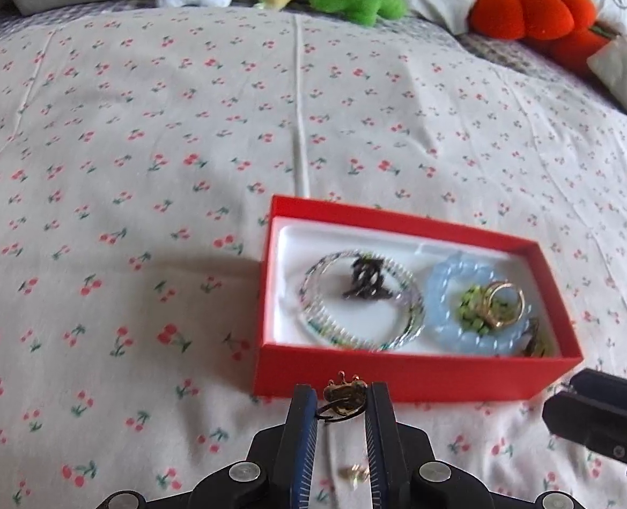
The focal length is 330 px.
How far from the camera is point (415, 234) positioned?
0.771ft

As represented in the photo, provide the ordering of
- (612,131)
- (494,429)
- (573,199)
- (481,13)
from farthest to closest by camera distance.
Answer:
(481,13)
(612,131)
(573,199)
(494,429)

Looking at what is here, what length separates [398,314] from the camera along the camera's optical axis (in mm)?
205

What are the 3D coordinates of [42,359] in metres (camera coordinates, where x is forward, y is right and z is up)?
(0.178, -0.155, -0.055)

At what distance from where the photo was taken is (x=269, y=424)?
0.19 metres

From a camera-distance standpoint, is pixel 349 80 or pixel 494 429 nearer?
pixel 494 429

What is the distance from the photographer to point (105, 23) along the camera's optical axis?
14.41 inches

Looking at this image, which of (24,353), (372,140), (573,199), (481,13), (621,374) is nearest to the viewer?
(24,353)

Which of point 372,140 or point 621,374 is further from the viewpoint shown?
point 372,140

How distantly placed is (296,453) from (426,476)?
1.20 inches

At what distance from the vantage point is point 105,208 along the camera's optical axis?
0.26m

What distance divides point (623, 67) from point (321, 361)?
899 millimetres

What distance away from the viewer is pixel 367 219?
227 millimetres

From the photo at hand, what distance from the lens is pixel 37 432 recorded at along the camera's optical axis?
153 mm

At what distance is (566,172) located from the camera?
418mm

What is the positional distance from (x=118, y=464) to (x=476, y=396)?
0.20m

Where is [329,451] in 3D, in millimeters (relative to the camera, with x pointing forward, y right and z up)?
(182, 7, -100)

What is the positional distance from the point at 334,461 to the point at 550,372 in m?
0.13

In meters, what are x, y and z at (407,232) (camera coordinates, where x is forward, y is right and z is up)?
(0.233, 0.056, 0.014)

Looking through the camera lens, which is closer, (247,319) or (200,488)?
(200,488)

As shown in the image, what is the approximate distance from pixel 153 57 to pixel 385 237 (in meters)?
0.33

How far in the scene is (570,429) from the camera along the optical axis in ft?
0.38

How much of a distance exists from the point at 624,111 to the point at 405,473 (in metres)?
0.91
